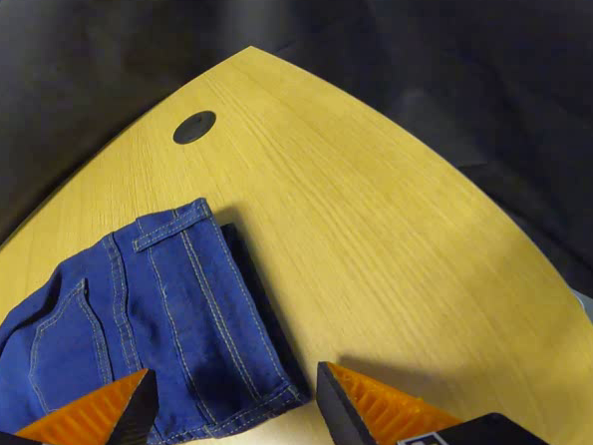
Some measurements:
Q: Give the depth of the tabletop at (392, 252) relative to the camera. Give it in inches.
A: 7.2
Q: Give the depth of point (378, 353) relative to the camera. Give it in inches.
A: 6.0
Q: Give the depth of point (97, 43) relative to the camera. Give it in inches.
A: 11.8
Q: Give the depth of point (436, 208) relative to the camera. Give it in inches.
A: 7.4
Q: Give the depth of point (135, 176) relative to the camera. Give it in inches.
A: 13.0
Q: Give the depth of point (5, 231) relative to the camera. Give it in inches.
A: 15.8
